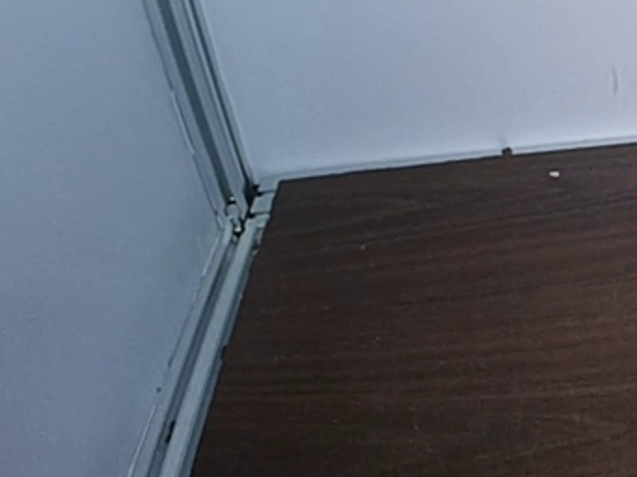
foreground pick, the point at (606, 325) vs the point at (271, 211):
point at (606, 325)
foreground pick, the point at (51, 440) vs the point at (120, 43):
point at (51, 440)
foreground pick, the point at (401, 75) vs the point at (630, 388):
point at (630, 388)
